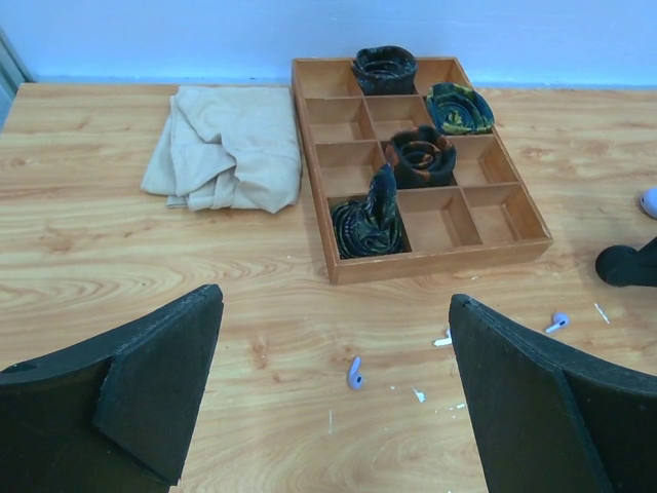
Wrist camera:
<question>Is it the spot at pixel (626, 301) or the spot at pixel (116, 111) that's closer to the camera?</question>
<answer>the spot at pixel (626, 301)</answer>
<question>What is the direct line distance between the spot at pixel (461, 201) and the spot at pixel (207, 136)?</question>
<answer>33.0 cm</answer>
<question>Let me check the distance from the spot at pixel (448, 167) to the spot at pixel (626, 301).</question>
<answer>27.4 cm</answer>
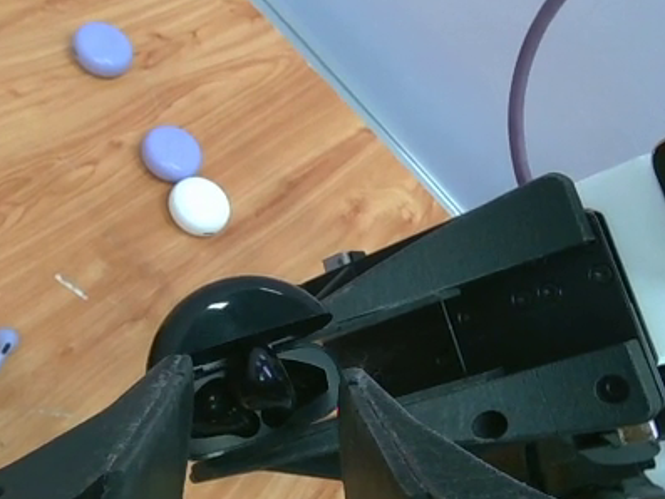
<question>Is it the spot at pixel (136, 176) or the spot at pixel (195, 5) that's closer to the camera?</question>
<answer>the spot at pixel (136, 176)</answer>
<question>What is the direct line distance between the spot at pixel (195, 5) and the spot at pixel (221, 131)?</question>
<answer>15.3 cm</answer>
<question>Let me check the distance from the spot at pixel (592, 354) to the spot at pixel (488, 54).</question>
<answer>58.3 cm</answer>
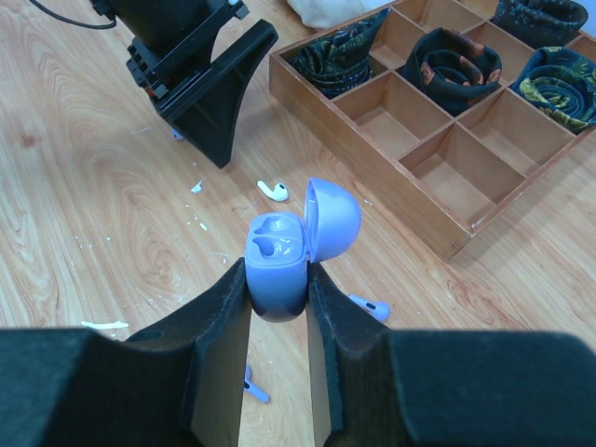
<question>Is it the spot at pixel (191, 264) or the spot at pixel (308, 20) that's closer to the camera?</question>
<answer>the spot at pixel (191, 264)</answer>
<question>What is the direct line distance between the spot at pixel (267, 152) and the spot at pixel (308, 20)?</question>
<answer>19.6 cm</answer>
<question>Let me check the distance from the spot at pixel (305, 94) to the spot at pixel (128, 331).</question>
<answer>25.9 cm</answer>
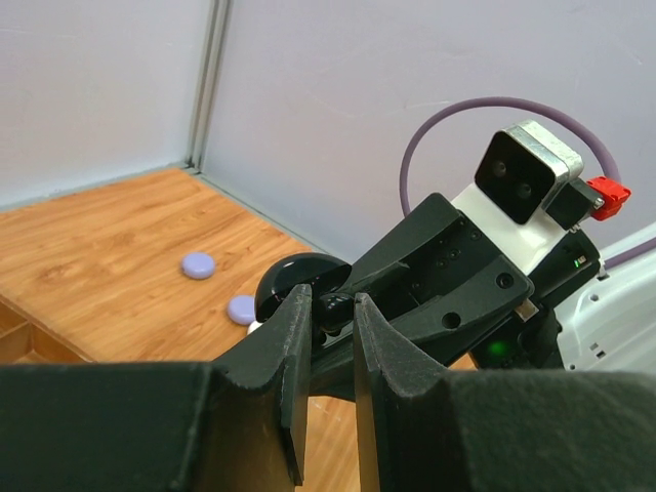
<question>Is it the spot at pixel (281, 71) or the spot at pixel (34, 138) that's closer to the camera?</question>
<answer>the spot at pixel (34, 138)</answer>
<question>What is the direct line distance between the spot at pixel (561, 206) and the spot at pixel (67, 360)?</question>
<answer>45.2 cm</answer>
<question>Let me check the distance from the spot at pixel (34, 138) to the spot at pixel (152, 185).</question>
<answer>20.2 cm</answer>
